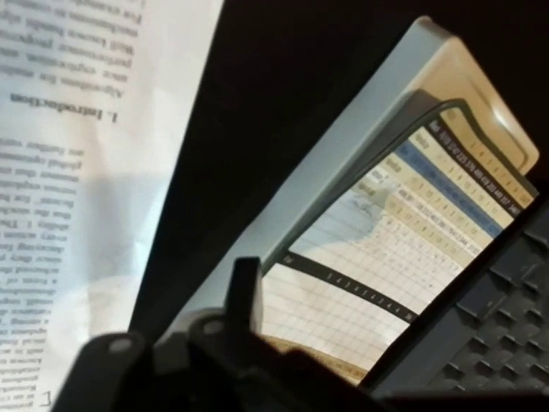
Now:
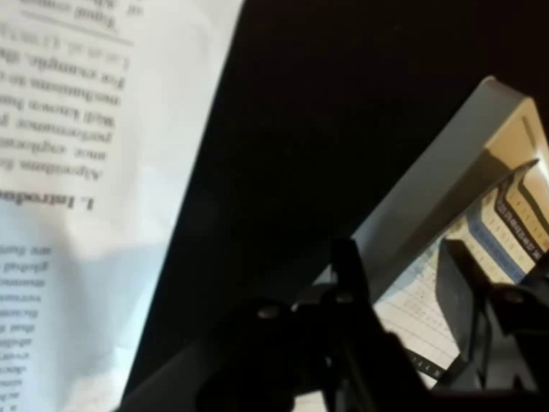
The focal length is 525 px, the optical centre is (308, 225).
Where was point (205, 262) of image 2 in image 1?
[209, 178]
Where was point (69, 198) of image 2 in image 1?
[98, 111]
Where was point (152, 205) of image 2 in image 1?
[164, 123]
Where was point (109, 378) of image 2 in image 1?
[130, 268]
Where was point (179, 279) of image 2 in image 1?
[187, 189]
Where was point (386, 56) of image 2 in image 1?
[369, 8]
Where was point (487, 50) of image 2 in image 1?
[469, 6]
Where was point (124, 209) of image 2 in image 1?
[142, 124]
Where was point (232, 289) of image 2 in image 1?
[233, 205]
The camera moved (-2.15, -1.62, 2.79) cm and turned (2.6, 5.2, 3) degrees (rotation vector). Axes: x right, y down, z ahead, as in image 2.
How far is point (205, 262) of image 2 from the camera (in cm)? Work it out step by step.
Same point in image 1: (209, 178)
Lens distortion: small
Without the rotation = (209, 178) rotated by (-2.6, -5.2, -3) degrees = (157, 208)
Disparity in y = 208 - 262 = -54 px
Pixels from centre = 208 - 225 = -17 px
Depth = (focal length * move down - pixels from centre * move ahead) / disparity = (525 * (-1.62) - (-17) * 2.79) / (-54) = (-850.5 - (-47.43)) / (-54) = -803.07 / (-54) = 14.9 cm
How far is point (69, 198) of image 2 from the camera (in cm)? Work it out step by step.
Same point in image 1: (98, 111)
Lens distortion: small
Without the rotation = (98, 111) rotated by (-2.6, -5.2, -3) degrees = (37, 144)
Disparity in y = 144 - 198 = -54 px
Pixels from centre = 144 - 225 = -81 px
Depth = (focal length * move down - pixels from centre * move ahead) / disparity = (525 * (-1.62) - (-81) * 2.79) / (-54) = (-850.5 - (-225.99)) / (-54) = -624.51 / (-54) = 11.6 cm
